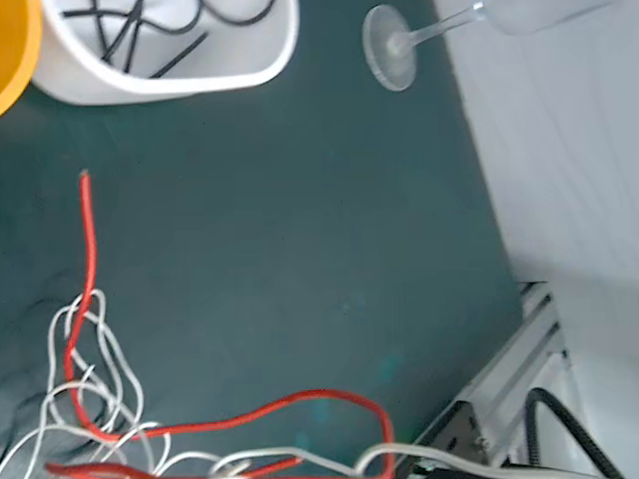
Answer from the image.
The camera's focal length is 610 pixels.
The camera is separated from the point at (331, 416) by 16.8 in.
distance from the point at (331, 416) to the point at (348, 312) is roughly 2.7 in
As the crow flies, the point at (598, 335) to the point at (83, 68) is 23.4 in.
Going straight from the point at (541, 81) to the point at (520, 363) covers 9.6 in.
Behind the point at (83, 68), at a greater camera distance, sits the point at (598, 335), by 17.7 in.
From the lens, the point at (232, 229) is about 14.7 in away.
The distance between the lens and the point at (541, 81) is 24.8 in.
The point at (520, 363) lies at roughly 24.7 in from the camera.
